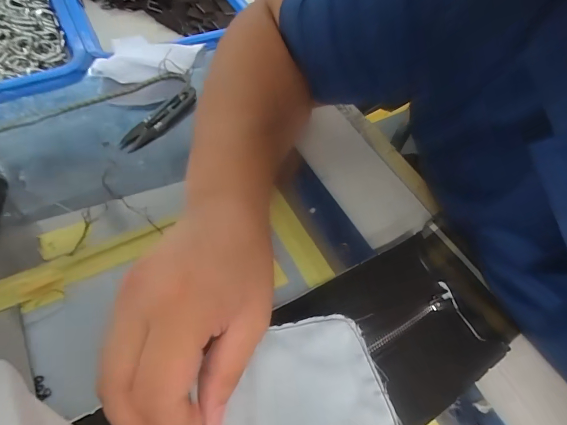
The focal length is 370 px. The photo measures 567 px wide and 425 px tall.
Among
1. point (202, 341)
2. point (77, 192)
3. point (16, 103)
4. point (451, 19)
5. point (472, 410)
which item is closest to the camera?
point (202, 341)

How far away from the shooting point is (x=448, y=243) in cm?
35.6

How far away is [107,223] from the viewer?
0.315 meters

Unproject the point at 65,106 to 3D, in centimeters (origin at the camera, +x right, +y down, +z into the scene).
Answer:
(-23.2, -11.3, 38.2)

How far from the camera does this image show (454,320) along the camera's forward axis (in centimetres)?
30.4

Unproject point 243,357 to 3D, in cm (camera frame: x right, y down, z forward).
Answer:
(-2.3, 8.2, 20.8)

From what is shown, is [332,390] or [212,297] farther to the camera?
[332,390]

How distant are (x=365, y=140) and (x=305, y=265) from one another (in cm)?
18.9

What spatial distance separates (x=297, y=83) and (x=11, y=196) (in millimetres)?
277

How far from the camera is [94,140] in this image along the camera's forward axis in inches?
14.35

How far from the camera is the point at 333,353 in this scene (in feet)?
0.857

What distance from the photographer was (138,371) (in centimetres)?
16.8

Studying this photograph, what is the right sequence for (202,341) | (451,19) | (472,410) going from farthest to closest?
(472,410), (451,19), (202,341)

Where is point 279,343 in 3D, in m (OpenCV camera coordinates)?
(-0.003, 0.089, 0.252)

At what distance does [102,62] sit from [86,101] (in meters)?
0.045

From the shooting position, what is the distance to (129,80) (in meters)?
0.408

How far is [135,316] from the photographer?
172 mm

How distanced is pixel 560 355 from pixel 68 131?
47.5 centimetres

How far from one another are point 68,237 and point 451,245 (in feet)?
1.125

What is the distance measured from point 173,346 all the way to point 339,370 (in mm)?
133

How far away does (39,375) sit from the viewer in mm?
250

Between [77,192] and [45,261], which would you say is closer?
[45,261]

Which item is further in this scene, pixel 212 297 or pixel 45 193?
pixel 45 193
